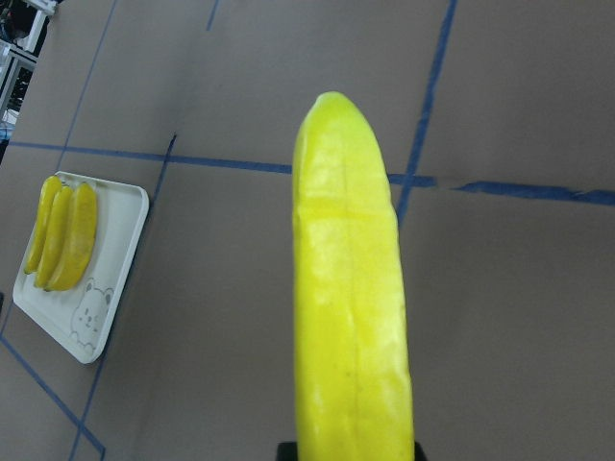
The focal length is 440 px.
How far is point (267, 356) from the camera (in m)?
0.441
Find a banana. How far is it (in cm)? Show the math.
Position in the image: (353, 389)
Endpoints: (295, 280), (400, 275)
Apparent size = √((400 − 295)² + (280 − 275)²) = 105 px
Physical size ≈ 3.1 cm
Depth = focal length × physical size ÷ apparent size = 440 × 3.1 ÷ 105 = 13.0 cm
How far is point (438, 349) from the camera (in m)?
0.338
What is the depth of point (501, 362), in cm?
30.9
